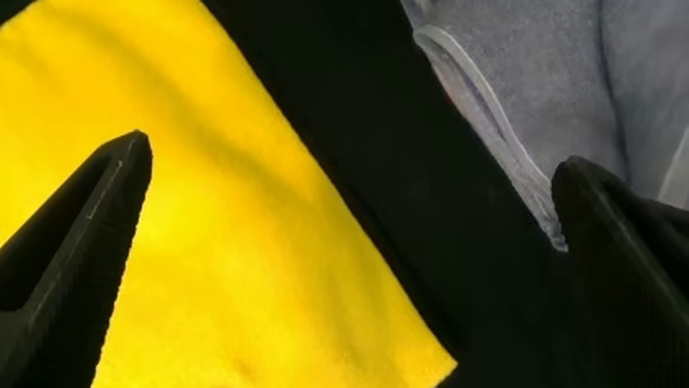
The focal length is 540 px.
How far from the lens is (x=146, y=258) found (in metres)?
0.260

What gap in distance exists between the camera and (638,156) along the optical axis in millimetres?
242

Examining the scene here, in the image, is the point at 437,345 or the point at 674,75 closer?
the point at 674,75

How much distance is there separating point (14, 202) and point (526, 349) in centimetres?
26.6

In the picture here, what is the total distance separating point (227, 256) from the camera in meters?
0.261

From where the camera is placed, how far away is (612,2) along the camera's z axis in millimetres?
255

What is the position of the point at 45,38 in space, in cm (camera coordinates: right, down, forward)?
(-15.0, -7.8, 25.7)

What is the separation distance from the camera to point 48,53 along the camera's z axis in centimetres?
25.6

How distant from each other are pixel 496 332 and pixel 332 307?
8.3cm

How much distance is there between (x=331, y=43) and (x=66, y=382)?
0.224 metres

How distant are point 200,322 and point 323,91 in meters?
0.132

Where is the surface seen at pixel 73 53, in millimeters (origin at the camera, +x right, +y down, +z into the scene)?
(-135, -70, 257)

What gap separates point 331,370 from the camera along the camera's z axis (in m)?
0.264

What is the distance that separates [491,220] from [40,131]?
22.8 centimetres

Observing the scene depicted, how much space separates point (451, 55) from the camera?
254 mm

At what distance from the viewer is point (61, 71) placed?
256 mm

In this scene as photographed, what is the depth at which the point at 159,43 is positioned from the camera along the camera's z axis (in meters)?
0.263

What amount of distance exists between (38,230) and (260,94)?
0.193 m

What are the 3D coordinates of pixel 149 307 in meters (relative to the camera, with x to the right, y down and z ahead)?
(-0.099, 0.058, 0.260)

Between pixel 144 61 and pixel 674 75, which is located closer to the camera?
pixel 674 75
